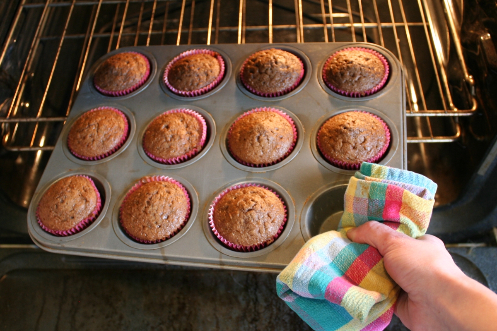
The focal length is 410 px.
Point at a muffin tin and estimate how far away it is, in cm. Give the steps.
Pixel: (215, 161)
Edge pixels: (30, 209), (403, 111)
Size in pixels = √((403 − 30)² + (209 − 111)²) = 386 px
Real size ≈ 35.9 cm
Depth = focal length × real size ÷ size in pixels = 410 × 35.9 ÷ 386 = 38.1 cm
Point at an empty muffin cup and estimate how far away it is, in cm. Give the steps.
Pixel: (323, 211)
Edge pixels: (303, 238), (343, 183)
Size in pixels = √((343 − 303)² + (238 − 183)²) = 68 px
Real size ≈ 6.1 cm
Depth = focal length × real size ÷ size in pixels = 410 × 6.1 ÷ 68 = 36.8 cm
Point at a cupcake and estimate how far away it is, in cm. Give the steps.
Pixel: (247, 217)
Edge pixels: (209, 219), (285, 214)
Size in pixels = √((285 − 209)² + (219 − 214)²) = 76 px
Real size ≈ 6.5 cm
Depth = focal length × real size ÷ size in pixels = 410 × 6.5 ÷ 76 = 35.1 cm
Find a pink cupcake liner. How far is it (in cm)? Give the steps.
Pixel: (241, 246)
Edge pixels: (208, 209), (280, 233)
Size in pixels = √((280 − 208)² + (233 − 209)²) = 76 px
Real size ≈ 6.5 cm
Depth = focal length × real size ÷ size in pixels = 410 × 6.5 ÷ 76 = 35.1 cm
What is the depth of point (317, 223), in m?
0.373
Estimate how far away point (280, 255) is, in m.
0.333
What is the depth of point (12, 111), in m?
0.469
